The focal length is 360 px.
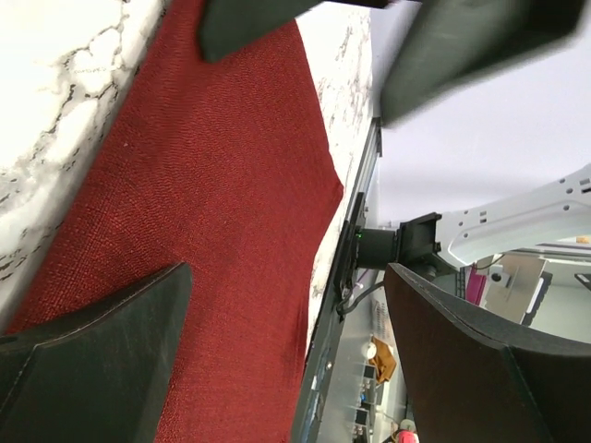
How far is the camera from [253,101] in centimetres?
19.9

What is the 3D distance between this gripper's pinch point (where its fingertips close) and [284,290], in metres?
0.13

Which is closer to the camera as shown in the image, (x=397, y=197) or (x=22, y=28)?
(x=22, y=28)

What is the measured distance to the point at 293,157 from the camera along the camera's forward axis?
0.27 meters

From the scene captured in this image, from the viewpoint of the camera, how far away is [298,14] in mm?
175

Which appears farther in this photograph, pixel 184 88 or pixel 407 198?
pixel 407 198

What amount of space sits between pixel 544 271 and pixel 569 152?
262mm

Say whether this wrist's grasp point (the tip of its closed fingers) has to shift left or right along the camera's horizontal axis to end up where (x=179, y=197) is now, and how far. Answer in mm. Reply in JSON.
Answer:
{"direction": "left", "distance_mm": 42}

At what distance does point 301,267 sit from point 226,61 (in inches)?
7.24

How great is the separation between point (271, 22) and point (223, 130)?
5.4 centimetres

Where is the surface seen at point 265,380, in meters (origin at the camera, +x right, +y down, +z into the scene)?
(-0.023, 0.108, 0.251)

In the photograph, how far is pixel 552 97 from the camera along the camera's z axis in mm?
613

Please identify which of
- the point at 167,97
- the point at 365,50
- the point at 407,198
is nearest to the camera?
the point at 167,97

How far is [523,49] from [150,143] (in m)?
0.13

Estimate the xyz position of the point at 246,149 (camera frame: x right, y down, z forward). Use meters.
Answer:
(-0.028, -0.041, 0.198)

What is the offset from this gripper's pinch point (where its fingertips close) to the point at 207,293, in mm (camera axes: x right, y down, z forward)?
(-37, 14, 23)

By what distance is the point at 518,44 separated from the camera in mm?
116

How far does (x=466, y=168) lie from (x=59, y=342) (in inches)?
31.63

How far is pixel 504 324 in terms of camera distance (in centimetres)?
8.4

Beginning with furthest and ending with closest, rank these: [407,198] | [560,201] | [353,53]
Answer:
[407,198] → [353,53] → [560,201]

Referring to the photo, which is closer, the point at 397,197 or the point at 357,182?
the point at 357,182

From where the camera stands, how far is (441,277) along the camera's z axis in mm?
497

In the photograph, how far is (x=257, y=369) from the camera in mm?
238

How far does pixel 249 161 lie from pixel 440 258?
35.0 cm

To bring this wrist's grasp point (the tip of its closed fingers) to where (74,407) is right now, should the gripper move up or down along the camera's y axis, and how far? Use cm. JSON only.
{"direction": "down", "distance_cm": 2.2}

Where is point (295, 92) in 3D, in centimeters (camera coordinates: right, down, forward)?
(-0.1, -9.3, 25.2)

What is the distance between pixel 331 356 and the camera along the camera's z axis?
1.610ft
